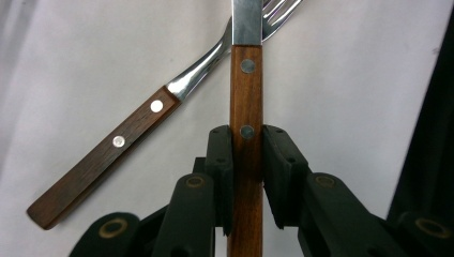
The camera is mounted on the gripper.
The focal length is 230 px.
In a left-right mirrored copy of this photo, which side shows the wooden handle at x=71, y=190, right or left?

right

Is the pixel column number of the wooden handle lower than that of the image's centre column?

yes

